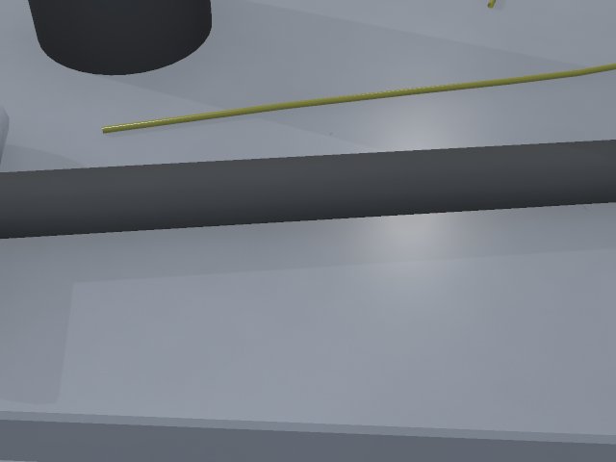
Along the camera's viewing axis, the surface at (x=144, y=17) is 384mm out.
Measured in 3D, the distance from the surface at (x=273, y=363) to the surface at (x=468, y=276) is 81mm.
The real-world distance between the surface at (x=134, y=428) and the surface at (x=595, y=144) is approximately 202mm.
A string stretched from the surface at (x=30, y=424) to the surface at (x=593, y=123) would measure 266mm.
